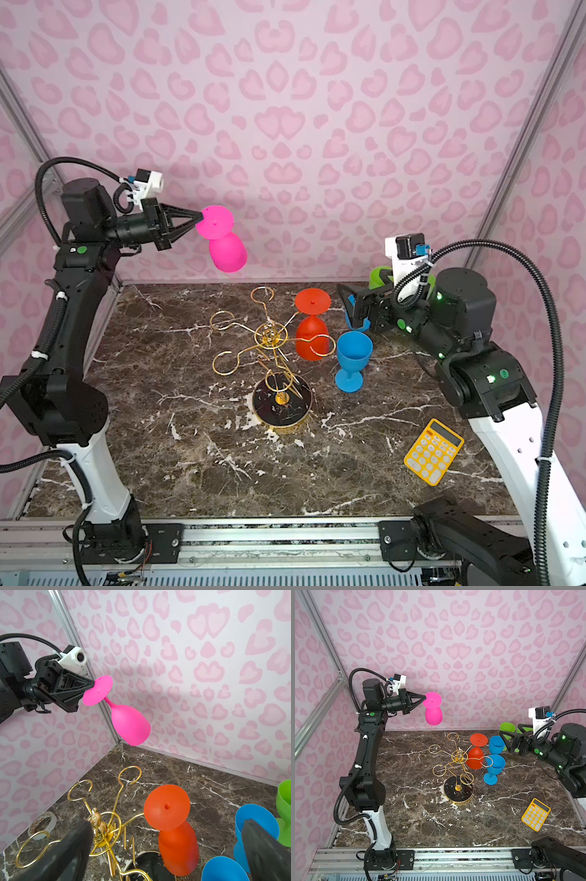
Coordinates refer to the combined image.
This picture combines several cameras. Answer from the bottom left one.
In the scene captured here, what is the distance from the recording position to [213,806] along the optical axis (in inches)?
21.23

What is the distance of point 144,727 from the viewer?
430mm

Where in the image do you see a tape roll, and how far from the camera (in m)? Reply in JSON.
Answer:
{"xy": [42, 825], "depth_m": 0.701}

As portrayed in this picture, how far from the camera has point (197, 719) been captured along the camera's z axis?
0.626 m

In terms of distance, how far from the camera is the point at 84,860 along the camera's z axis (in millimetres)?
90

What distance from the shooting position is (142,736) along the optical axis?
17.07 inches

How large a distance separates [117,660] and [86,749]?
0.476 m

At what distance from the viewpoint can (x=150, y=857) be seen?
47.2cm

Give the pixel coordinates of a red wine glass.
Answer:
(176, 844)

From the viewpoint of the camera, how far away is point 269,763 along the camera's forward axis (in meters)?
0.528

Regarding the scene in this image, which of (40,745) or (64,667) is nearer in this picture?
(64,667)

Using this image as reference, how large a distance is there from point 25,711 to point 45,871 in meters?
0.794

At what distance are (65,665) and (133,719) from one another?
20.2 centimetres

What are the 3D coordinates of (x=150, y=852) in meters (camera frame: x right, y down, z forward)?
(0.017, 0.325, 0.482)

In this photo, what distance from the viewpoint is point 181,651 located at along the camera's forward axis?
20.73 inches

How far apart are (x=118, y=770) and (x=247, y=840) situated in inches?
30.39

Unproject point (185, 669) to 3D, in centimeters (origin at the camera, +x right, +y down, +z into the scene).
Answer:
(14.1, -21.4, 54.9)

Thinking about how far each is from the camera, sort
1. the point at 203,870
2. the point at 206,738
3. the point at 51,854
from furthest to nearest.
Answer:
the point at 206,738
the point at 203,870
the point at 51,854

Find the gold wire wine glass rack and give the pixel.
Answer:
[105,832]

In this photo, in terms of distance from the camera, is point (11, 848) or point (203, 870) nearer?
point (203, 870)
